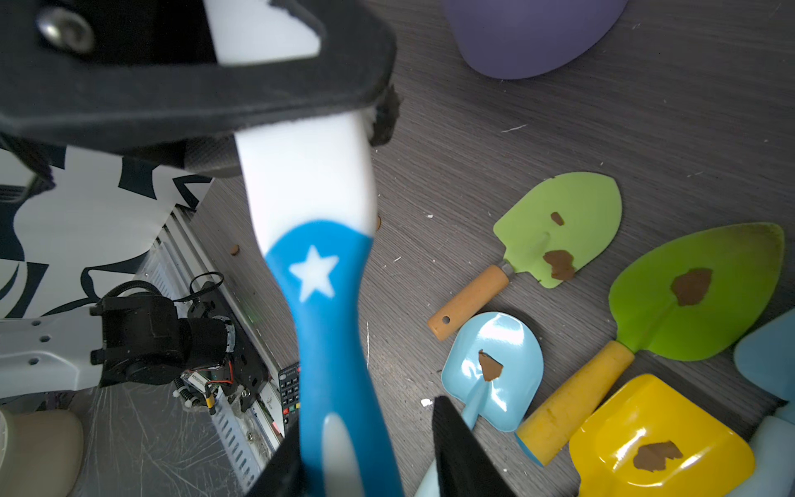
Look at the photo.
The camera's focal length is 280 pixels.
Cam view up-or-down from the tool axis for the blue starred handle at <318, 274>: up
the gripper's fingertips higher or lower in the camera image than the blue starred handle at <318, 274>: lower
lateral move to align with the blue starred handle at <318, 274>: left 1.7 cm
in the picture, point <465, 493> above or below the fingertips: below
